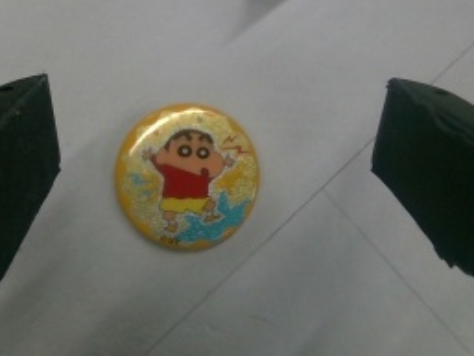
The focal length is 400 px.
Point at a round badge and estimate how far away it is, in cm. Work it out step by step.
Location: (185, 176)
Opposite edges: (187, 106), (187, 249)
Size in pixels = 249 - 106 = 143 px
Actual size ≈ 4.3 cm
Depth = focal length × actual size / size in pixels = 400 × 4.3 / 143 = 12.0 cm
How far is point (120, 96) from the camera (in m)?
0.13
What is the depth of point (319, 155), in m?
0.13
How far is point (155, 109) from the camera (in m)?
0.13
